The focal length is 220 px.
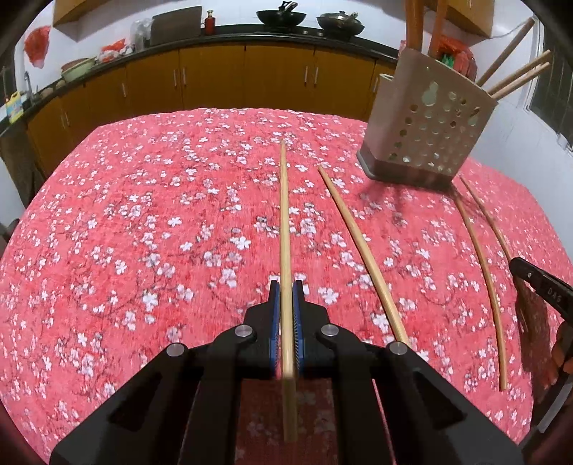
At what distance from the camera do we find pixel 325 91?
1.092 m

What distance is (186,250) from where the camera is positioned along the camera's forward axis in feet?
0.453

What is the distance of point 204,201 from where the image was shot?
169 mm

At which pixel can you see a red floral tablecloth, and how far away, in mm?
(143, 232), 143 mm

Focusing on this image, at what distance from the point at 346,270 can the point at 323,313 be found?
6.0 cm

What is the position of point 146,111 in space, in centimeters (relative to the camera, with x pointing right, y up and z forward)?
(-87.8, 76.0, 103.5)

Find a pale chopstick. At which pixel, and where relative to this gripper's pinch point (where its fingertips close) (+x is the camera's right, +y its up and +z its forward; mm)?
(283, 215), offset (-2, 47, 29)

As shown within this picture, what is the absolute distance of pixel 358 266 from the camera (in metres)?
0.145

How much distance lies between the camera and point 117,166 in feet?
0.634

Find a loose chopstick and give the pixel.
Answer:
[357, 244]

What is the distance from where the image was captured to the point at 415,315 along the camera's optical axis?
0.123 m

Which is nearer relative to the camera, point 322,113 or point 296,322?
point 296,322

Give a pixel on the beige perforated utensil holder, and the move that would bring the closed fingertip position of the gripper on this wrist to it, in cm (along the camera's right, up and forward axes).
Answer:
[429, 133], offset (14.2, 13.2, 3.7)

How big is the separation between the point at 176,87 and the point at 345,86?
0.988m

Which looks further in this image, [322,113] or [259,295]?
[322,113]

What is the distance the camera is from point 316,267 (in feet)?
0.465

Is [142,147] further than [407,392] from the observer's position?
Yes

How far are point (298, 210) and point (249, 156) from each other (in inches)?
3.45

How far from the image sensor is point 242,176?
0.632 ft

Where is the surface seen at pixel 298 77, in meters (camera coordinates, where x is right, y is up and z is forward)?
(0.072, 0.869, 1.020)

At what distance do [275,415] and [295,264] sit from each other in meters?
0.093
